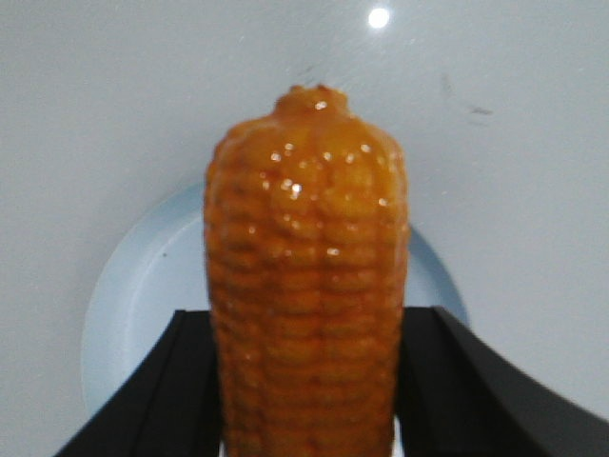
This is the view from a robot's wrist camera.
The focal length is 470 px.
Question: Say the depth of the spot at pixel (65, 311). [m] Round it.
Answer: 0.25 metres

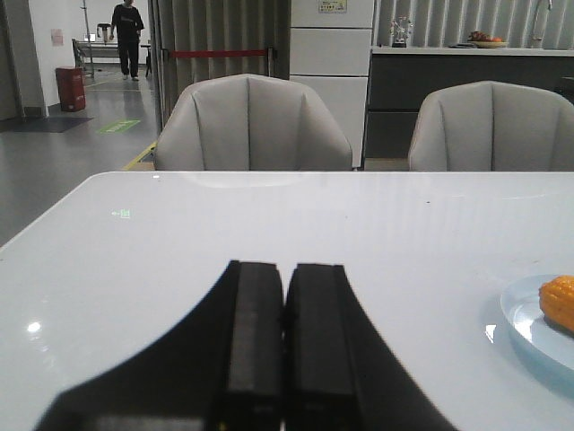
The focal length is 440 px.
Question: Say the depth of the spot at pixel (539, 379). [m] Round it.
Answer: 0.37 metres

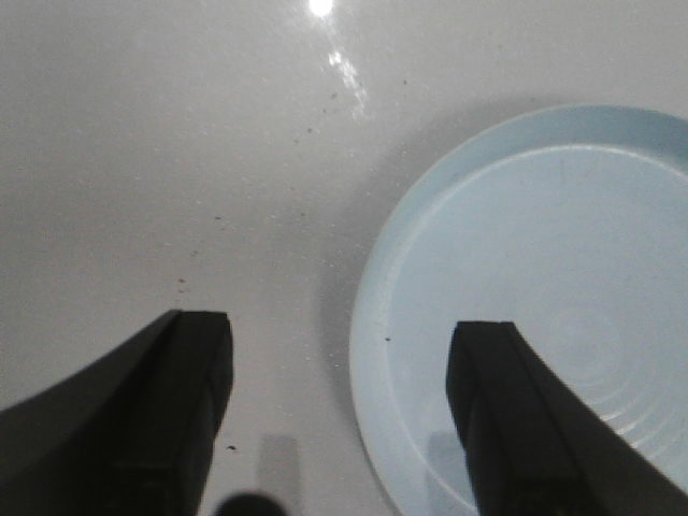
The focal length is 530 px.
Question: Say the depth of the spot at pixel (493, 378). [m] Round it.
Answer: 0.09 metres

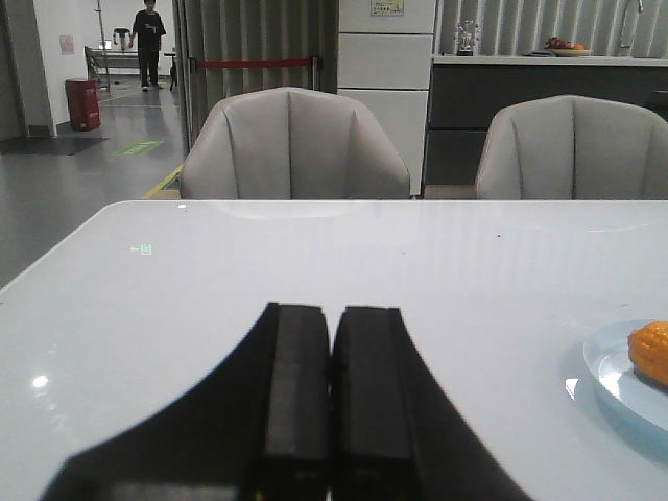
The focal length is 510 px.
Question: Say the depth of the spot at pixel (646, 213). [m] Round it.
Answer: 0.87 metres

